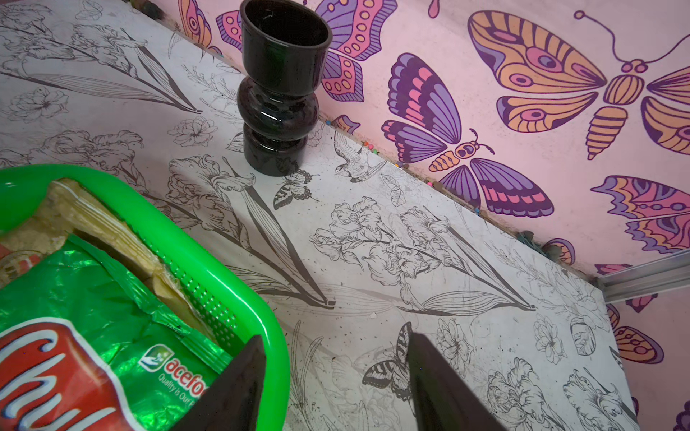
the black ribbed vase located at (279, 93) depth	27 cm
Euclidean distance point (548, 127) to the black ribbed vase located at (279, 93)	40 cm
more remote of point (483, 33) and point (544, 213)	point (544, 213)
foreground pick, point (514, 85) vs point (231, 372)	point (231, 372)
